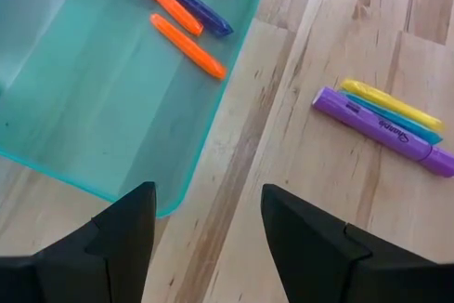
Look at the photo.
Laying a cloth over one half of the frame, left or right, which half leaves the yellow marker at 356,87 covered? right
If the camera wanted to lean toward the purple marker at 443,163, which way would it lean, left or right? right
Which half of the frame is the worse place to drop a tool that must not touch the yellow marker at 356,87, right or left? right
